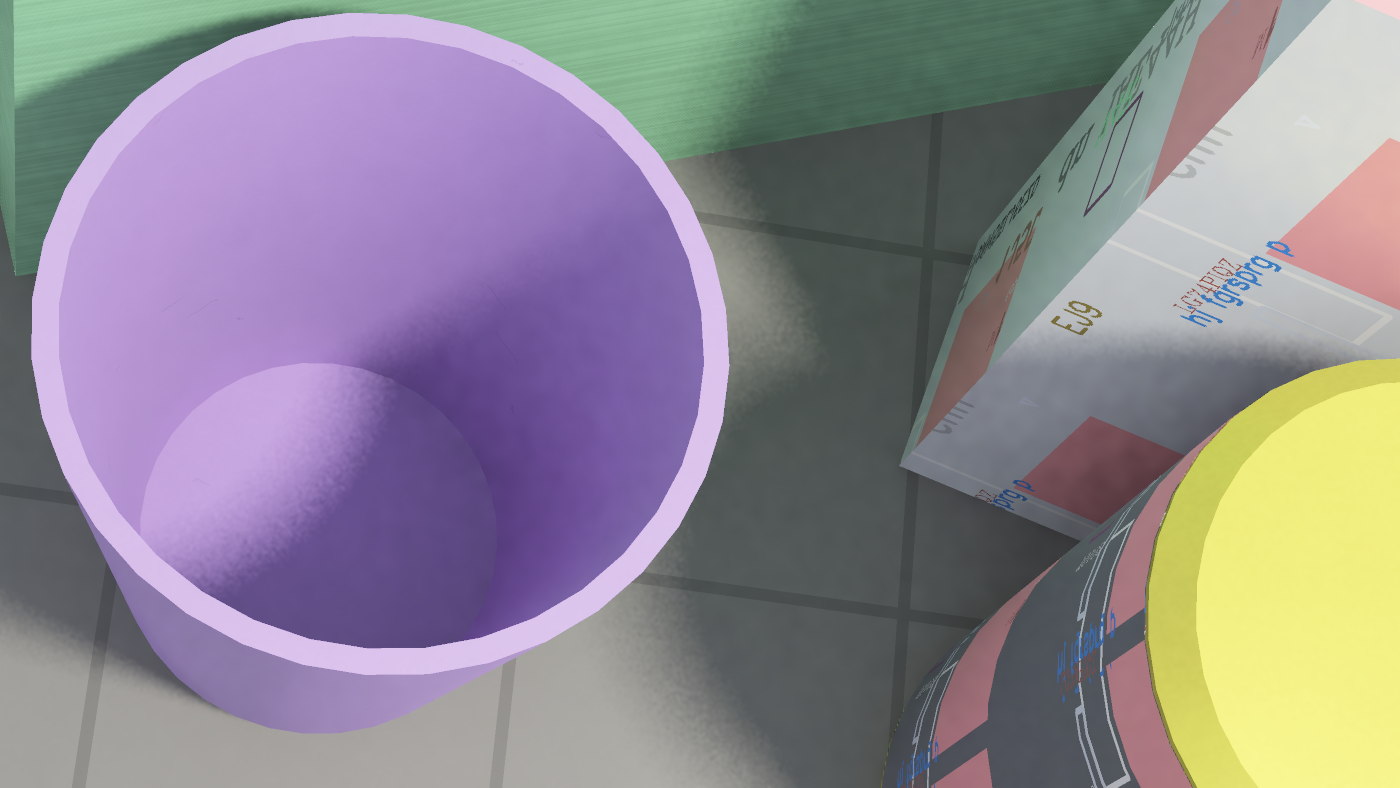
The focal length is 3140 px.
Seen from the camera, the cup @ (x=374, y=362) lies at a depth of 0.447 m.
The camera depth at point (x=51, y=412) is 0.349 m.
Point (x=778, y=684) appears at a camera distance of 0.452 m.
The cup @ (x=374, y=362) and point (x=1185, y=42) are 0.131 m apart.
From where the picture was taken, point (x=560, y=62) is about 0.423 m away.
The distance between the lens and point (x=942, y=625) is 0.460 m.
